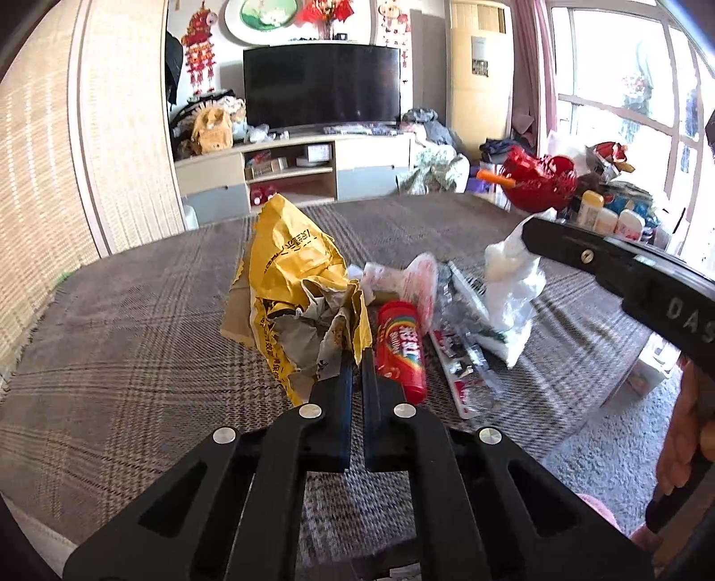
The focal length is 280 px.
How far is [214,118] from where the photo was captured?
3.751 ft

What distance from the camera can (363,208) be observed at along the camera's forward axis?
50.9 cm

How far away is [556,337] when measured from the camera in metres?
0.22

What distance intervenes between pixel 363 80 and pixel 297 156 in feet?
2.51

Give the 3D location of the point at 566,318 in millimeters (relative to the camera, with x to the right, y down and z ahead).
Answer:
(234, 34, 244)

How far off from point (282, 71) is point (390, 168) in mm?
977

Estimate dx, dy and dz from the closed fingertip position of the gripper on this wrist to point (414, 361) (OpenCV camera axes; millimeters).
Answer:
(38, 16, 52)

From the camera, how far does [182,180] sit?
117.1 centimetres

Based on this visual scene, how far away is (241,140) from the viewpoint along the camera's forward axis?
1.31 meters

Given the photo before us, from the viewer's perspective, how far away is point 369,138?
1372 millimetres

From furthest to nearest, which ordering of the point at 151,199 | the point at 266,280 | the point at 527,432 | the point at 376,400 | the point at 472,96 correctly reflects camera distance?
the point at 472,96 > the point at 151,199 > the point at 527,432 > the point at 266,280 > the point at 376,400

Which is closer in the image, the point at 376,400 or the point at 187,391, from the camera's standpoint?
the point at 376,400

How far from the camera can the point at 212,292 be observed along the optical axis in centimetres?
29.4

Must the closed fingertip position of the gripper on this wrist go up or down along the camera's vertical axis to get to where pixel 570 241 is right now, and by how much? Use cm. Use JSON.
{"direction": "up", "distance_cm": 5.5}

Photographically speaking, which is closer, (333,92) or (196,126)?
(196,126)

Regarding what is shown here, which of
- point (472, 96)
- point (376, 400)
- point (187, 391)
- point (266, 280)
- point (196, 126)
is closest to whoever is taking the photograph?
point (376, 400)

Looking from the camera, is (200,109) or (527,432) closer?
(527,432)

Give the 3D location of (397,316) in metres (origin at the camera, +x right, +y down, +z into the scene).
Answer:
(0.031, 0.022, 0.219)

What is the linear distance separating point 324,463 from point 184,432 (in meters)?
0.16

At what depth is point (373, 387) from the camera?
9.0 cm

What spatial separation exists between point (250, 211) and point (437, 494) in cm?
158.8

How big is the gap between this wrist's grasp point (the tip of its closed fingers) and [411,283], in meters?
0.12

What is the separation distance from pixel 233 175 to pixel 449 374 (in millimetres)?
1469

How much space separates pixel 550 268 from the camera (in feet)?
1.08

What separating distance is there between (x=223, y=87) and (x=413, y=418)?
209.3 centimetres

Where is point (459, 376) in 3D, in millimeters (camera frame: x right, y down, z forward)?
(77, 68, 195)

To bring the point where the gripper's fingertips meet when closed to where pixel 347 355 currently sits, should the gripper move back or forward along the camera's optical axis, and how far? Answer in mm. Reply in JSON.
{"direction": "back", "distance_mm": 20}
